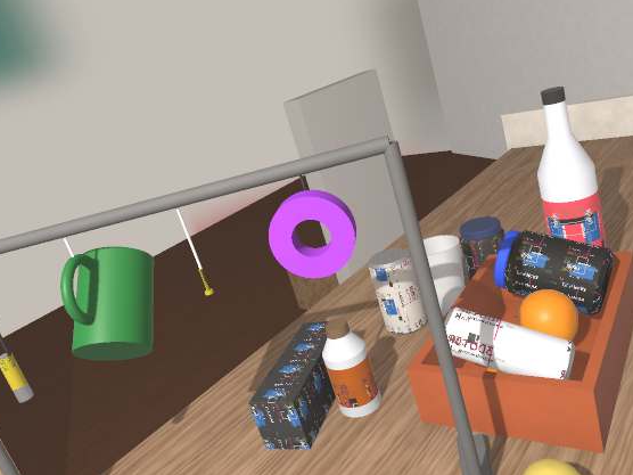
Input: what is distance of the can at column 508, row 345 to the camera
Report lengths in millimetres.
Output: 587 mm
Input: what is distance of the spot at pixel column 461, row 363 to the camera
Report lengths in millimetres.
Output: 740 mm
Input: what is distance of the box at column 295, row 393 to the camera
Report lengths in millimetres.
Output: 678 mm
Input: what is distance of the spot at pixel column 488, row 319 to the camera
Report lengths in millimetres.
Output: 611 mm
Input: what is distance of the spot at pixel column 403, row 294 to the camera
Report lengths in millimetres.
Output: 841 mm
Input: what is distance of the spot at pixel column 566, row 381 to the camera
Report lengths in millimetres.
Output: 550 mm
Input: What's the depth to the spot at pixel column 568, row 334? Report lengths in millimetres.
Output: 665 mm
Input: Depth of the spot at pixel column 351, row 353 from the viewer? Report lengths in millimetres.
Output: 692 mm
